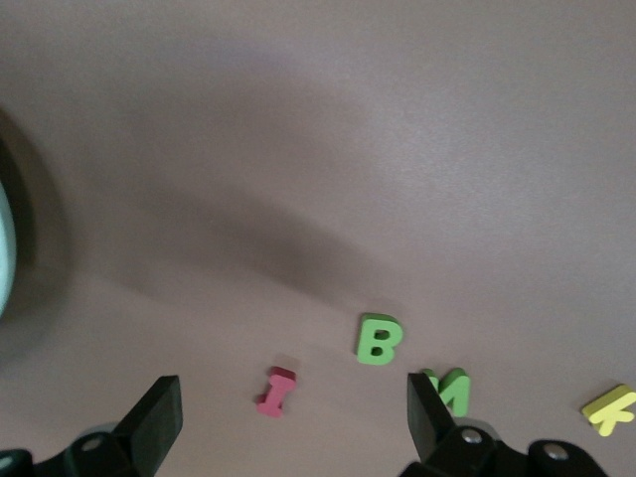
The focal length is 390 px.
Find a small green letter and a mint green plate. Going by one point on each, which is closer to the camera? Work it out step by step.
Small green letter: pixel (381, 330), depth ≈ 23.9 cm
Mint green plate: pixel (7, 233), depth ≈ 19.6 cm
Compare the depths: 19.6 < 23.9
Closer: mint green plate
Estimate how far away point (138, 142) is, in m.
0.205
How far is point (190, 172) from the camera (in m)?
0.210
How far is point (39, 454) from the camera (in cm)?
26.4
